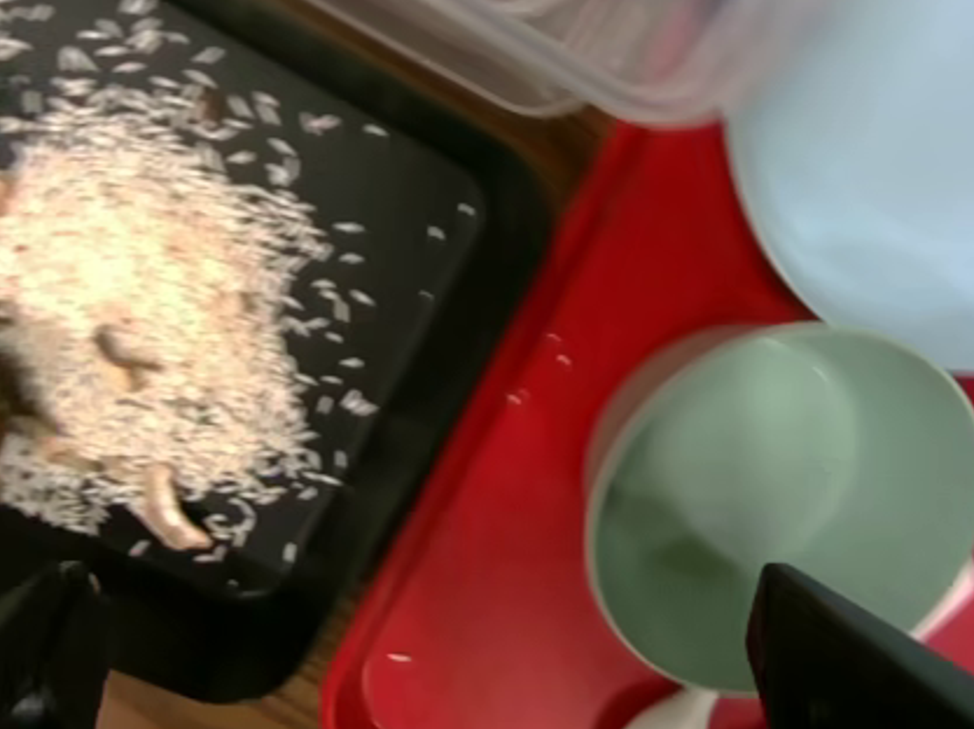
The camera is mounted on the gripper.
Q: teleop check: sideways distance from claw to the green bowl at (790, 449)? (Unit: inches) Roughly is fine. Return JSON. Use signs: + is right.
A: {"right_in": 5}
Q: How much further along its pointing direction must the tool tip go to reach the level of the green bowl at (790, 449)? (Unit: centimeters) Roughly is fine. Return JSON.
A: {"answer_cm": 15}
